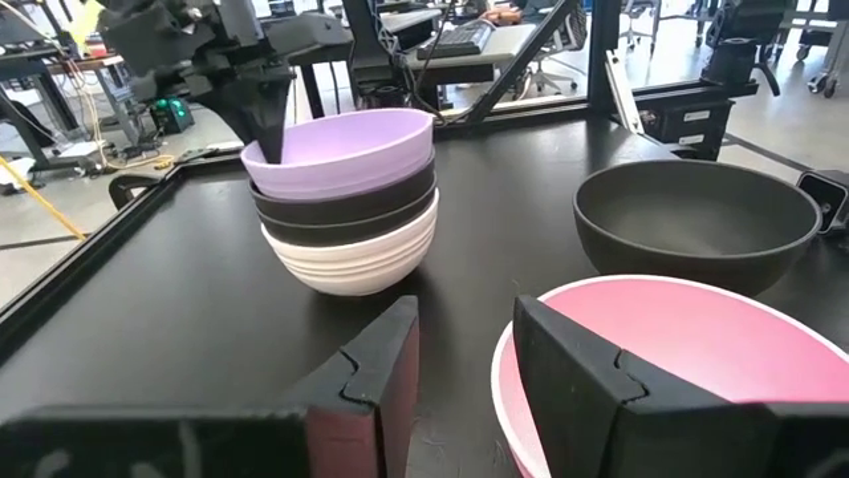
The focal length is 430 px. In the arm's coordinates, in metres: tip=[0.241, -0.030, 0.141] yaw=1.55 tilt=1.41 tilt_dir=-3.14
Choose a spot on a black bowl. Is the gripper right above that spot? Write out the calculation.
Black bowl: at (699, 221)
Going straight down, the gripper lands: below the picture
Error right in the picture ≈ 0.200 m
Error up in the picture ≈ 0.229 m
Picture right, in the arm's axes = (cos(yaw), sin(yaw)) = (cos(1.55), sin(1.55)) = (0.021, 1.000)
Picture up, in the arm's axes = (-sin(yaw), cos(yaw)) = (-1.000, 0.021)
Move = error right × picture right + error up × picture up = 0.200 × (0.021, 1.000) + 0.229 × (-1.000, 0.021) = (-0.225, 0.205) m
Target = tip + move = (0.241, -0.030) + (-0.225, 0.205) = (0.016, 0.175) m
Distance to move = √((-0.225)² + 0.205²) = 0.304 m
Lined up (within 0.02 m)? 0.304 ≥ 0.02, so no
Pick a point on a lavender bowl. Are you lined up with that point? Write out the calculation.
Lavender bowl: at (334, 144)
Going straight down, the gripper lands: below the picture
Error right in the picture ≈ -0.102 m
Error up in the picture ≈ 0.304 m
Picture right, in the arm's axes = (cos(yaw), sin(yaw)) = (cos(1.55), sin(1.55)) = (0.021, 1.000)
Picture up, in the arm's axes = (-sin(yaw), cos(yaw)) = (-1.000, 0.021)
Move = error right × picture right + error up × picture up = -0.102 × (0.021, 1.000) + 0.304 × (-1.000, 0.021) = (-0.306, -0.096) m
Target = tip + move = (0.241, -0.030) + (-0.306, -0.096) = (-0.065, -0.126) m
Distance to move = √((-0.306)² + (-0.096)²) = 0.321 m
Lined up (within 0.02 m)? 0.321 ≥ 0.02, so no
